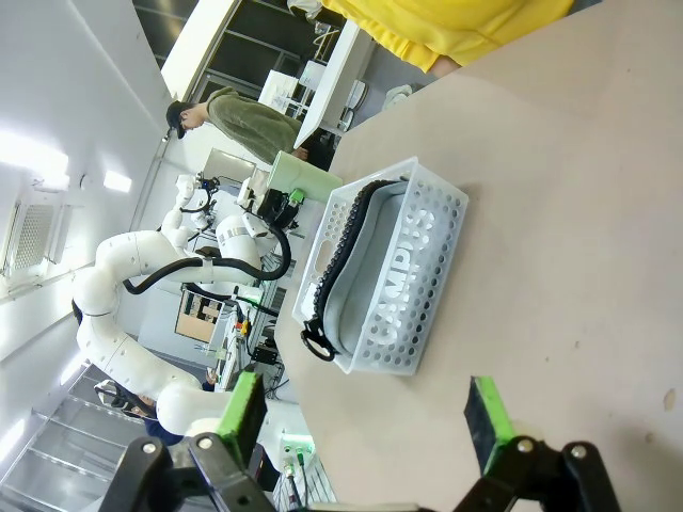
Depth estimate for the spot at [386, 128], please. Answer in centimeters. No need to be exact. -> 70 centimeters.
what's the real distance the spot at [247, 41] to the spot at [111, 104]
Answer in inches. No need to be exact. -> 111 inches.
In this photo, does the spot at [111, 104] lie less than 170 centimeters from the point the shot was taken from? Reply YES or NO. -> NO.
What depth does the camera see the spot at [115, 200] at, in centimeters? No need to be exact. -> 387 centimeters.
